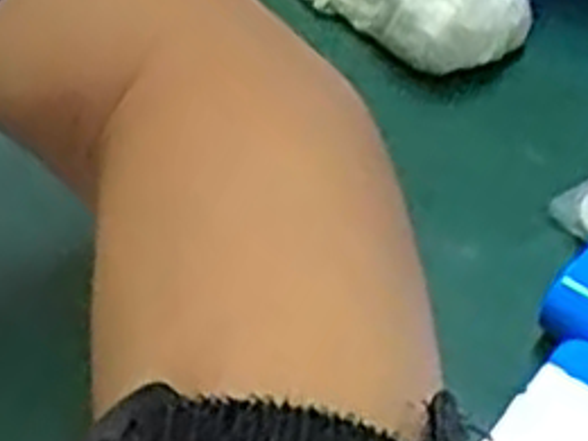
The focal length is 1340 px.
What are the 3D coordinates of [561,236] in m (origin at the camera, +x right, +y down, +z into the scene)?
(0.072, 0.004, 0.357)

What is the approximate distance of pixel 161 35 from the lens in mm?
261

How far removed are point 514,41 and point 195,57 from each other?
16.3 centimetres

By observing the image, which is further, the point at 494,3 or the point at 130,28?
the point at 494,3

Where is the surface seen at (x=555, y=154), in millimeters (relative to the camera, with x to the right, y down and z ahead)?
(77, -19, 392)

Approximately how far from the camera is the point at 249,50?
269mm

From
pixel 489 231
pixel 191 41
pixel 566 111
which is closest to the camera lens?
pixel 191 41

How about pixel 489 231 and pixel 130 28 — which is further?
pixel 489 231

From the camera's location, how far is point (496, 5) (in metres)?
0.393

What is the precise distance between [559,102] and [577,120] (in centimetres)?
1.2

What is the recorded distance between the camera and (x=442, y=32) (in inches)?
15.24

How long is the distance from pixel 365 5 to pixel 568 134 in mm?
73

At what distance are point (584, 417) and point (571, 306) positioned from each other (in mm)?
36

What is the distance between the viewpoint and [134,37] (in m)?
0.263

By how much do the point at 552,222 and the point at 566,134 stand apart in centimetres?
4.5

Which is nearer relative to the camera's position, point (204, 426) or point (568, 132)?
point (204, 426)

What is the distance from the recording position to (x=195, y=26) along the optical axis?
0.263 meters

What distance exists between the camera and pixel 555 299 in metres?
0.326

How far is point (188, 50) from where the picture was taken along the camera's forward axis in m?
0.261

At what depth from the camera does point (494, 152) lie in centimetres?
39.2

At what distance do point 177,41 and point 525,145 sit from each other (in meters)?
0.164

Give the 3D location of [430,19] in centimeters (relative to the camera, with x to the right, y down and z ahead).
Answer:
(4.0, -5.9, 39.0)

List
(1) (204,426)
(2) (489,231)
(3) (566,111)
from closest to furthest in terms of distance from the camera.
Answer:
(1) (204,426) < (2) (489,231) < (3) (566,111)
